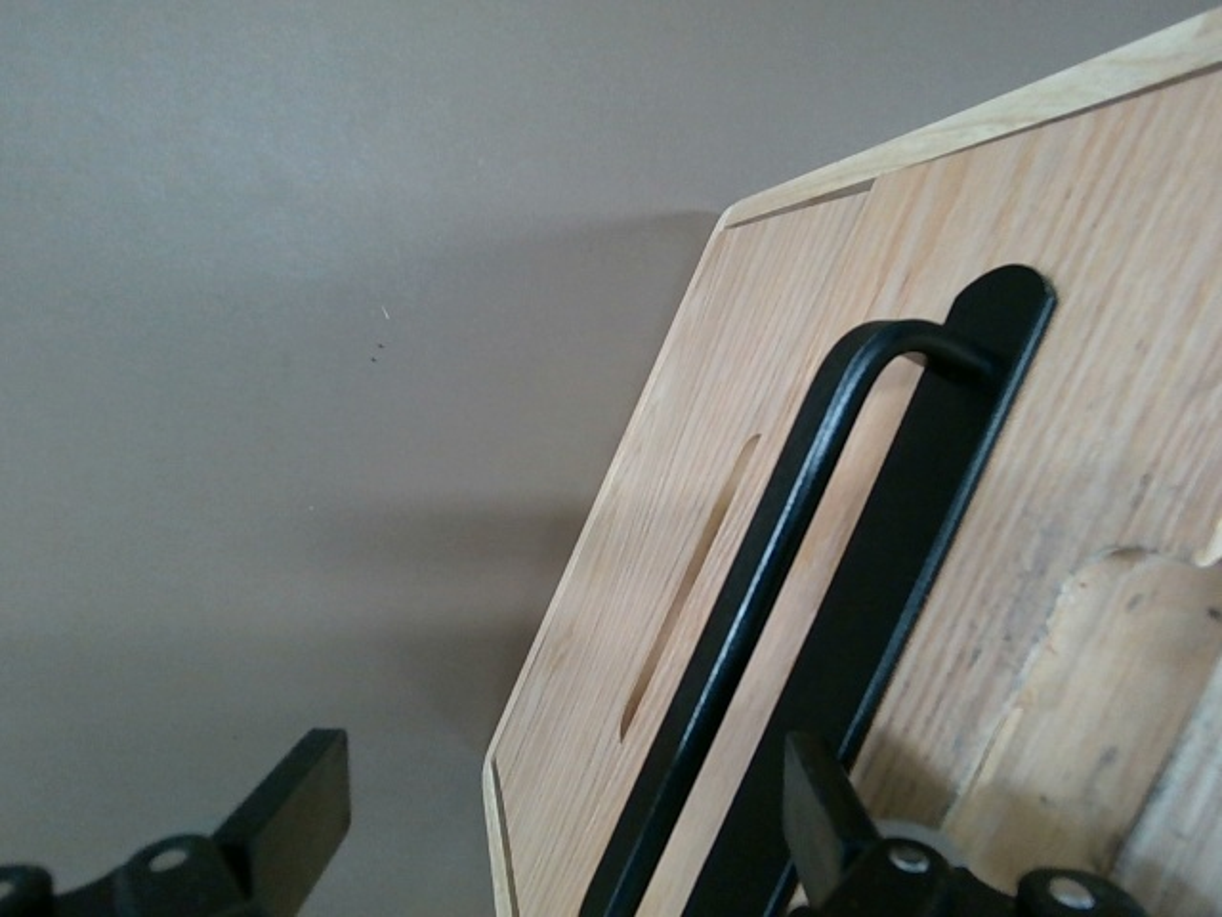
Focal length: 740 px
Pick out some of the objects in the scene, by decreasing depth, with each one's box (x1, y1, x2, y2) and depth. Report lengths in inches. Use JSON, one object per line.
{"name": "black metal door handle", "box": [580, 266, 1056, 917], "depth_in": 6.2}
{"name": "wooden cabinet", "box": [485, 13, 1222, 917], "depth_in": 5.1}

